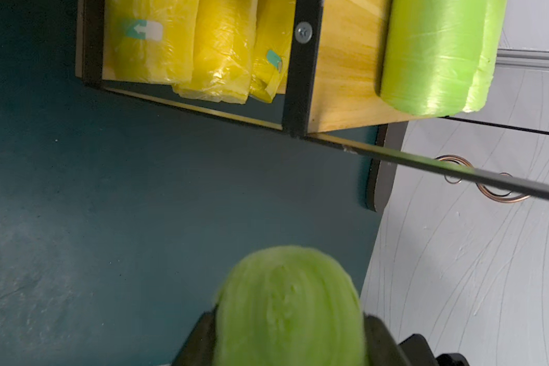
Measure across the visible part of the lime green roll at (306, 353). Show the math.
Actual size ~ 3.4 cm
Opposite edges: (214, 353), (366, 353)
Apparent size = 366 - 214 = 152 px
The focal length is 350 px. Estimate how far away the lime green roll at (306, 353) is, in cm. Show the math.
Depth = focal length * actual size / apparent size = 350 * 3.4 / 152 = 7.8 cm
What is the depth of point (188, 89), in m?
0.24
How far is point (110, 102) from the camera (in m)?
0.24
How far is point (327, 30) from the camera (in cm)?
13.1
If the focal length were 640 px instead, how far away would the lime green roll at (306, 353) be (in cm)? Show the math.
Depth = focal length * actual size / apparent size = 640 * 3.4 / 152 = 14.3 cm
